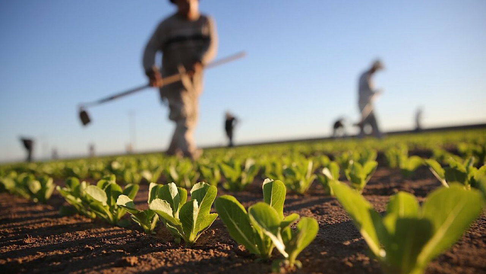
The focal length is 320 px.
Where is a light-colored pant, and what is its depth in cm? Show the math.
Location: (183, 122)
Edge pixels: (182, 154), (184, 90)
Size in the image = √((184 - 182)² + (154 - 90)²) = 64 px
Physical size ≈ 76.0 cm
Distance from the camera = focal length · physical size / size in the image = 320 · 76.0 / 64 = 380.0 cm
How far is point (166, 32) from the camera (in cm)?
373.4
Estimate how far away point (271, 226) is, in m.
0.865
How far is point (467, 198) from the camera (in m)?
0.725
